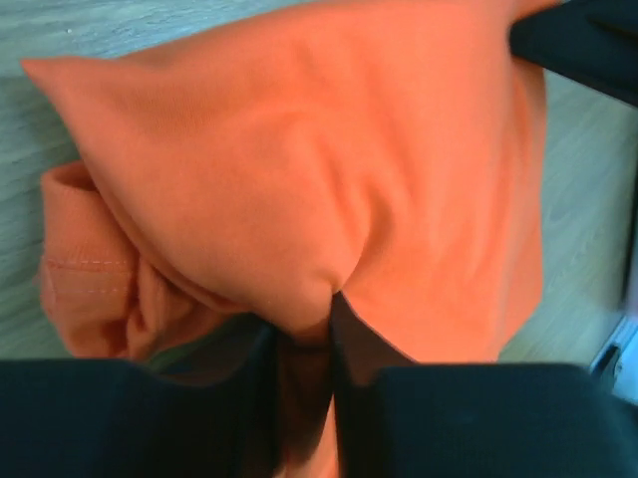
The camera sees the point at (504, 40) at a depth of 0.190 m.
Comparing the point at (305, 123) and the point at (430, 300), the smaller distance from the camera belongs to the point at (305, 123).
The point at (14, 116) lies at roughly 0.091 m from the camera.
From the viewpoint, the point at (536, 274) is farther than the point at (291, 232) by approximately 0.177 m.
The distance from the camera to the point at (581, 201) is 0.335 m.
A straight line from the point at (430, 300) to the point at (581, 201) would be 0.232 m long.
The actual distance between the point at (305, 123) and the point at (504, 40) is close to 0.131 m.
